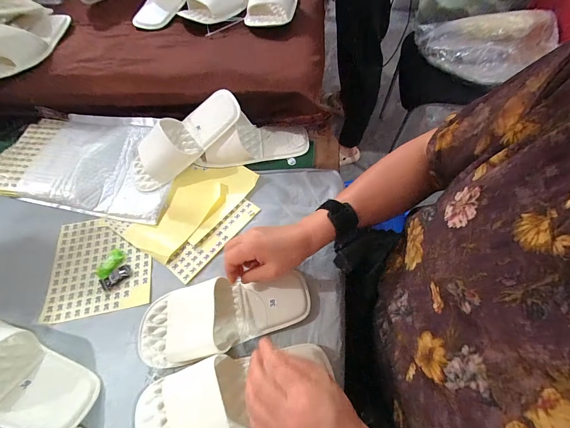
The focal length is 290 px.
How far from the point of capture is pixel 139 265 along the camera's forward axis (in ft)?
1.50

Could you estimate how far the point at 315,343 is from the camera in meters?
0.39

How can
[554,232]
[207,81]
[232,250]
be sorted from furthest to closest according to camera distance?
[207,81] > [232,250] > [554,232]

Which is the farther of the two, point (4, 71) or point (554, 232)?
point (4, 71)

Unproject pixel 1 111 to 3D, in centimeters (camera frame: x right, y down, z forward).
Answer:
(-58.7, -21.2, 59.3)

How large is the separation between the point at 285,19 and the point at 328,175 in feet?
1.16

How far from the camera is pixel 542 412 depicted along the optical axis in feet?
0.57

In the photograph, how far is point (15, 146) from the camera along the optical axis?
56.1 centimetres

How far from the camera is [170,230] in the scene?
1.581 feet

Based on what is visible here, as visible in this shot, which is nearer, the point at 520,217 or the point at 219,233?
the point at 520,217

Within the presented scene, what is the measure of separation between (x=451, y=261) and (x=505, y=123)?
141 millimetres

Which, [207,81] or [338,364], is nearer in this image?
[338,364]

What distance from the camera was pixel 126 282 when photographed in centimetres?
44.3

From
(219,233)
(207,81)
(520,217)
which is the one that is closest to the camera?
(520,217)

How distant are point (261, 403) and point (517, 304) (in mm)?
239

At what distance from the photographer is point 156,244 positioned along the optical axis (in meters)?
0.47

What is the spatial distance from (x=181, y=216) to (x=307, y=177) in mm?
235

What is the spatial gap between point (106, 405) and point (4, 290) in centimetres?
26.4

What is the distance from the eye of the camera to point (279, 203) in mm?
500

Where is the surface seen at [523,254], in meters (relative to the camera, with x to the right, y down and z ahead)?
(0.175, 0.030, 0.211)

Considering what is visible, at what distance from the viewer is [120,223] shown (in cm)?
49.6

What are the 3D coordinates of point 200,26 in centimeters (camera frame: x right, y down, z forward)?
(-17.8, -39.3, 60.2)

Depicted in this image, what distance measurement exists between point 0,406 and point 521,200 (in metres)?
0.57
